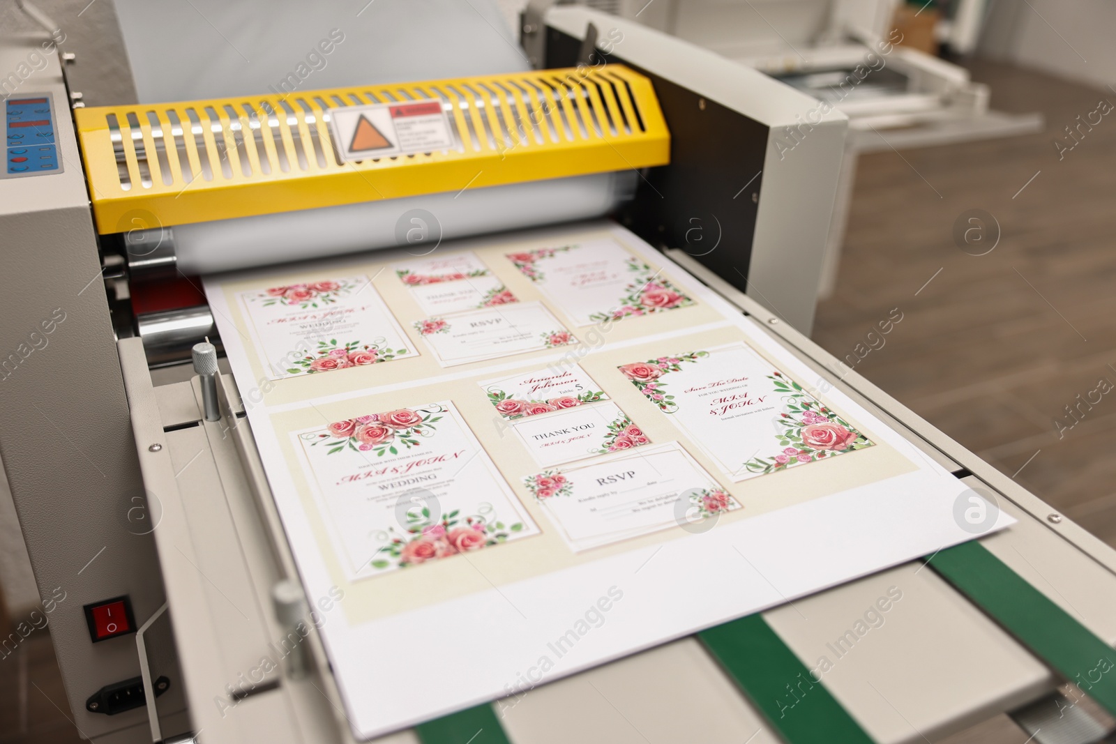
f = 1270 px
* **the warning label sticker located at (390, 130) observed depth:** 98 cm.
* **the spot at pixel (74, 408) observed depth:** 84 cm.
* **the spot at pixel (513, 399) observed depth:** 85 cm.
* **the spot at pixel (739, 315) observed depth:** 96 cm.
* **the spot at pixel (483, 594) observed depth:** 71 cm.
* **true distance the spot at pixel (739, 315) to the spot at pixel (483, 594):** 35 cm.
